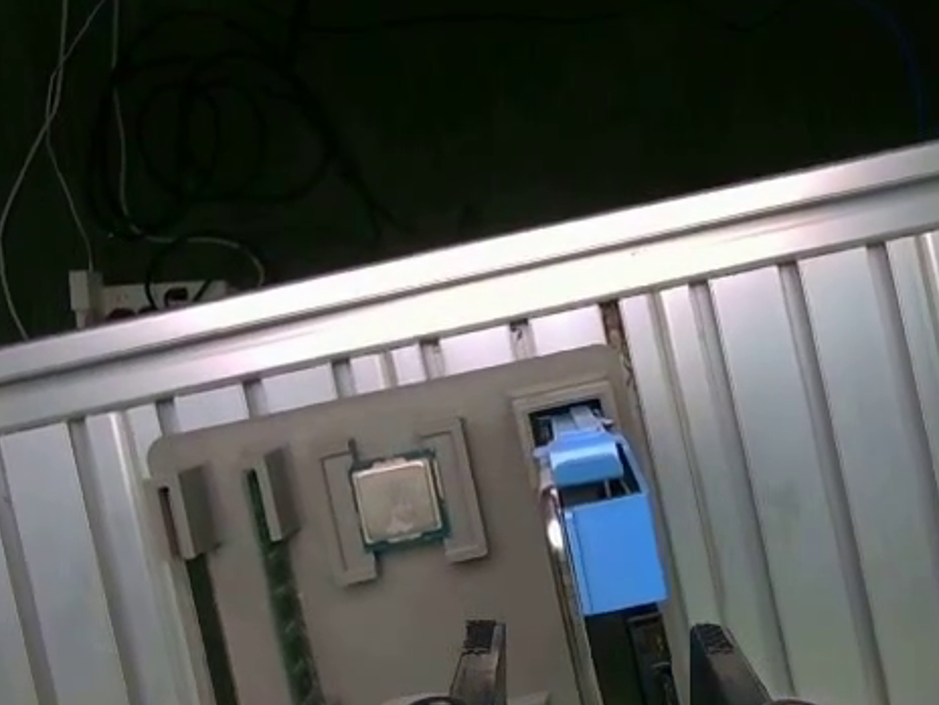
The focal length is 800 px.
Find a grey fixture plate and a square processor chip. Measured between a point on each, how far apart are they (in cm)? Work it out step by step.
Grey fixture plate: at (502, 394), depth ≈ 34.2 cm
Square processor chip: at (395, 501), depth ≈ 32.9 cm
Difference across the image ≈ 6.1 cm
Depth difference = 34.2 − 32.9 = 1.3 cm
Straight-line distance = √(difference across the image² + depth difference²) = √(6.1² + 1.3²) = 6.2 cm
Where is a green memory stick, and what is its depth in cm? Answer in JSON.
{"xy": [280, 608], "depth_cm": 32.1}
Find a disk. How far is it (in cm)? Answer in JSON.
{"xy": [606, 545], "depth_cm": 19.0}
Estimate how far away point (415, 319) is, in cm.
35.0
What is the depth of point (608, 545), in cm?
19.0
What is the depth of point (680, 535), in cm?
34.9
